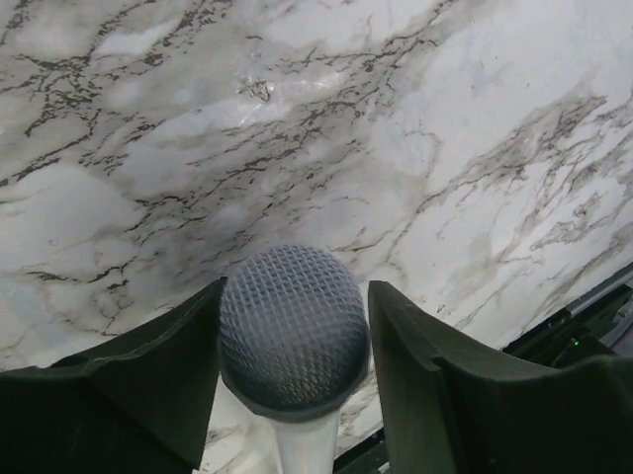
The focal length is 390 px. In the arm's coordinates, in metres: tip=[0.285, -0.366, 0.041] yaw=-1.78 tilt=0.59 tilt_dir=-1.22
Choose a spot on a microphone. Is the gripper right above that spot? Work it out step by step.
Microphone: pixel (293, 325)
Going straight down, the gripper lands at: (302, 290)
Gap right in the image ≈ -0.014 m
Gap up in the image ≈ 0.009 m (measured parallel to the ground, though from here the point appears below the landing spot)
Image right, in the arm's axes = (cos(yaw), sin(yaw)) = (cos(-1.78), sin(-1.78)) = (-0.208, -0.978)
Image up, in the arm's axes = (-sin(yaw), cos(yaw)) = (0.978, -0.208)
Move = gap right * image right + gap up * image up = -0.014 * (-0.208, -0.978) + 0.009 * (0.978, -0.208) = (0.012, 0.012) m
Target = tip + move = (0.285, -0.366) + (0.012, 0.012) = (0.297, -0.354) m
Distance to move = sqrt(0.012^2 + 0.012^2) = 0.017 m
Lined up (within 0.02 m)? 0.017 < 0.02, so yes
